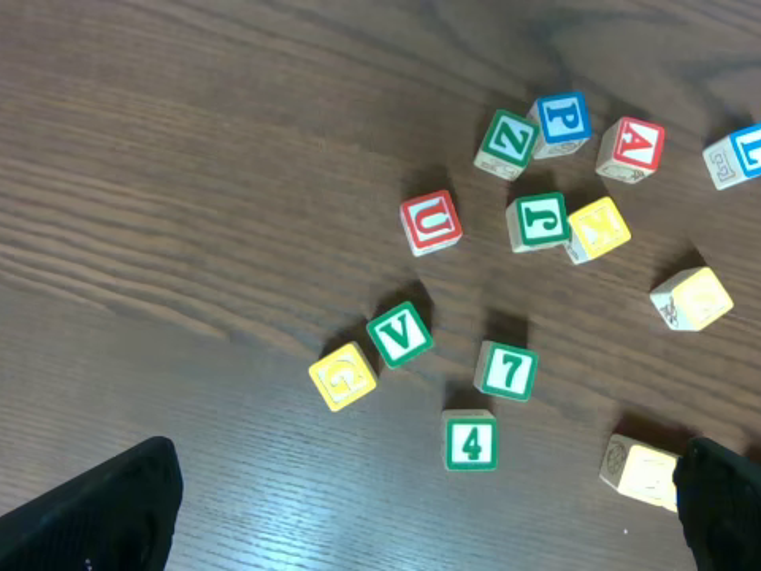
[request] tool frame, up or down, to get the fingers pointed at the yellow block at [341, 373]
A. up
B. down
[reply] B
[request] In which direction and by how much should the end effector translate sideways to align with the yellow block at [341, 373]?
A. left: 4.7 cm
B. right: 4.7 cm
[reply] A
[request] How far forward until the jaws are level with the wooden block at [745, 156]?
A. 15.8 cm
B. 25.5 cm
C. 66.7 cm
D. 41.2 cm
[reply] B
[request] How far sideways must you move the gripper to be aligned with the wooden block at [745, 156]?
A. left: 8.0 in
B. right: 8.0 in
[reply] B
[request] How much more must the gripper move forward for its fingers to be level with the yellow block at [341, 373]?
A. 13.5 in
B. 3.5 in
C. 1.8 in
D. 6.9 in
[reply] D
